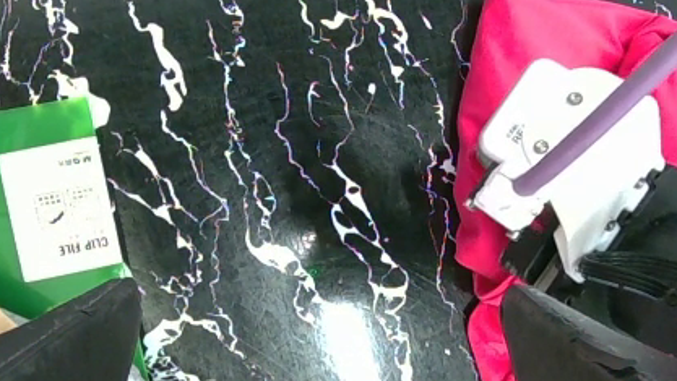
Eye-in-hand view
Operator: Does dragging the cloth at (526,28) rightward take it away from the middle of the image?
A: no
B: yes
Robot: B
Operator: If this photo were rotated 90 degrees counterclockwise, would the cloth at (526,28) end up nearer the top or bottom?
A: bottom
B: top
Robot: B
